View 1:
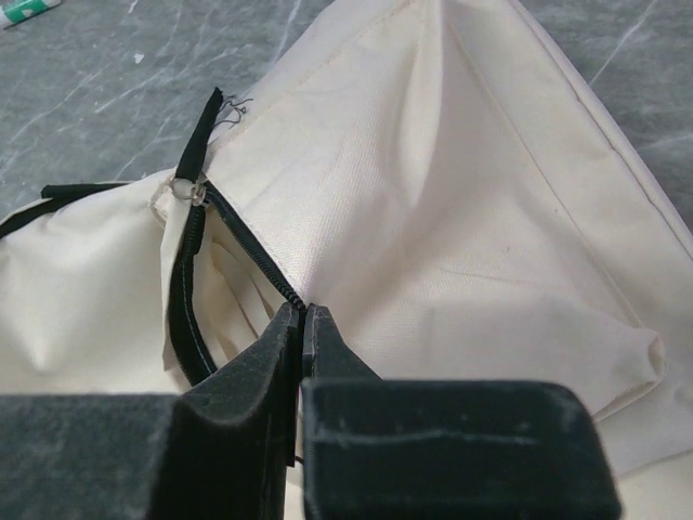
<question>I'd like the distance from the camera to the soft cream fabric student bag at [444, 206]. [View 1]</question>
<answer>Roughly 0.23 m</answer>
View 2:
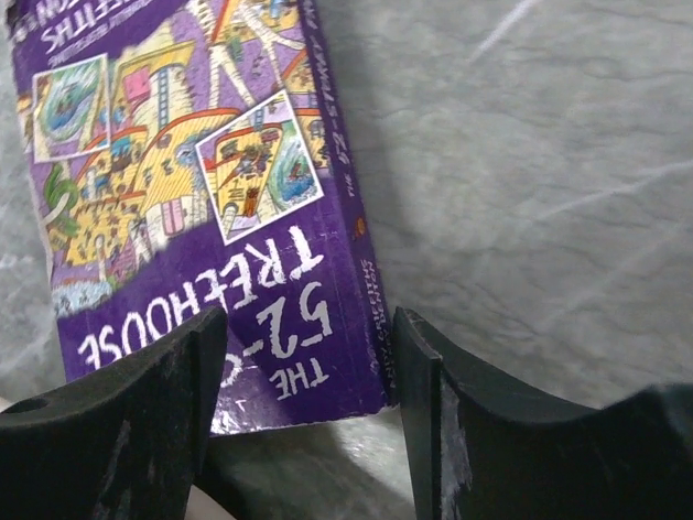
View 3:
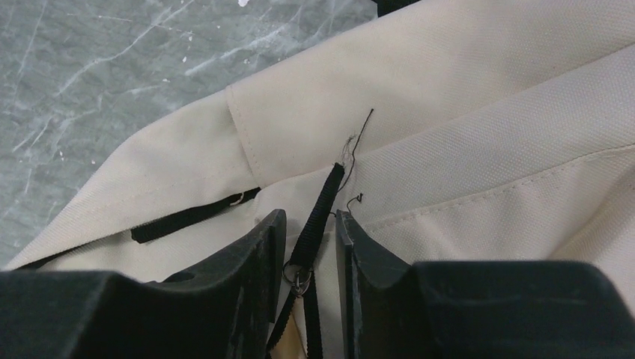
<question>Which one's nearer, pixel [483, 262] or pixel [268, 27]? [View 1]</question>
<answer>Pixel [483, 262]</answer>
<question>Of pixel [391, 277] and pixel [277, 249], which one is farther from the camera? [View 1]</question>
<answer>Pixel [391, 277]</answer>
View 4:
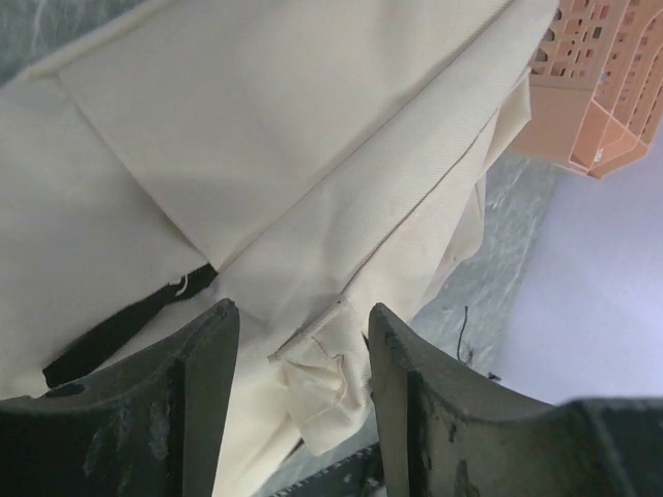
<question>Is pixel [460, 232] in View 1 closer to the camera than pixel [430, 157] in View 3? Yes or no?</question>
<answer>No</answer>
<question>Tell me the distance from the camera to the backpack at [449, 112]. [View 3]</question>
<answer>Roughly 0.15 m</answer>
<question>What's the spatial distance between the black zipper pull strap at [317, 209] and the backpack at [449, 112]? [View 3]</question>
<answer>Roughly 0.08 m</answer>
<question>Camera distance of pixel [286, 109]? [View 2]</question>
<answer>Roughly 0.15 m</answer>
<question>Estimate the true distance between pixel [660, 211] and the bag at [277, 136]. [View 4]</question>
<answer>Roughly 0.70 m</answer>
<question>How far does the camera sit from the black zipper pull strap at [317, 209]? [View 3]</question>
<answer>Roughly 0.14 m</answer>
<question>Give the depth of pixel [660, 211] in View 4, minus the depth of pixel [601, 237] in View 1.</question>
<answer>0.42 m</answer>
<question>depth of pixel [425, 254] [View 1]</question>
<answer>Roughly 0.23 m</answer>
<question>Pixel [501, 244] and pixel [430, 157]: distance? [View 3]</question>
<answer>Roughly 0.05 m</answer>
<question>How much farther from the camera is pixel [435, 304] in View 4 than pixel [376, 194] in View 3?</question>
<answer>0.40 m</answer>
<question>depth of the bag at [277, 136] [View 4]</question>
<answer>Roughly 0.18 m</answer>
